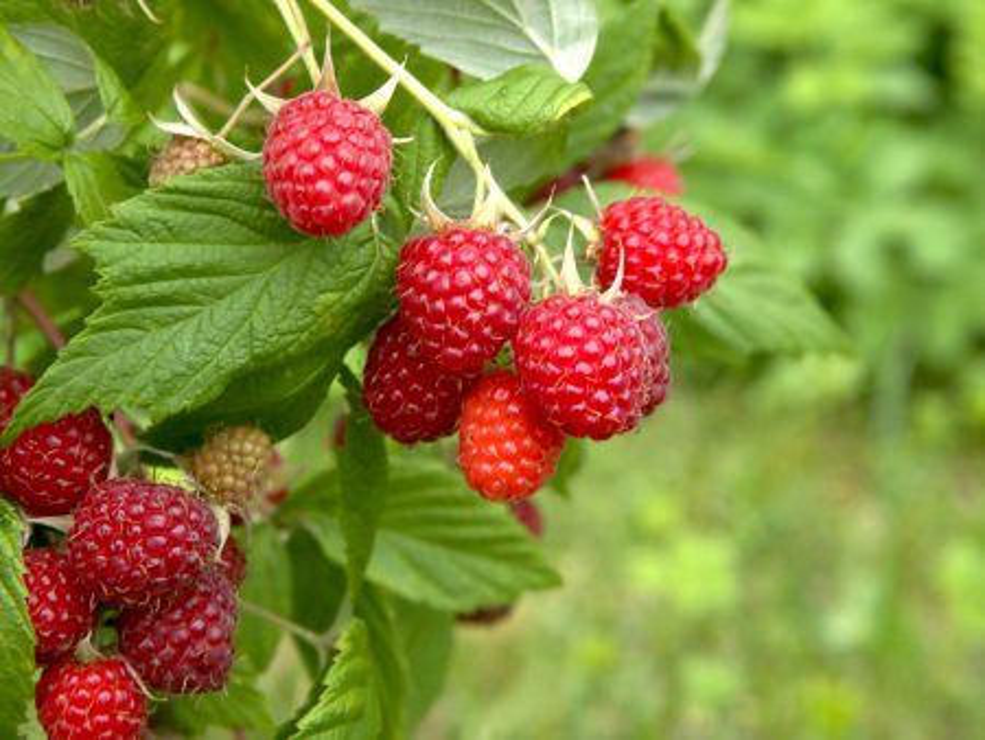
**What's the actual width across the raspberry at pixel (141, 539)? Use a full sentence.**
The span of the raspberry at pixel (141, 539) from edge to edge is 2.1 centimeters.

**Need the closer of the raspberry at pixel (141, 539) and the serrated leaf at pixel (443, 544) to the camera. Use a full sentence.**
Of the raspberry at pixel (141, 539) and the serrated leaf at pixel (443, 544), the one in front from the camera's view is the raspberry.

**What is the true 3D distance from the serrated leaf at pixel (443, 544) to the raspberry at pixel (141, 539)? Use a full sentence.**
As the crow flies, the serrated leaf at pixel (443, 544) to the raspberry at pixel (141, 539) is 12.4 centimeters.

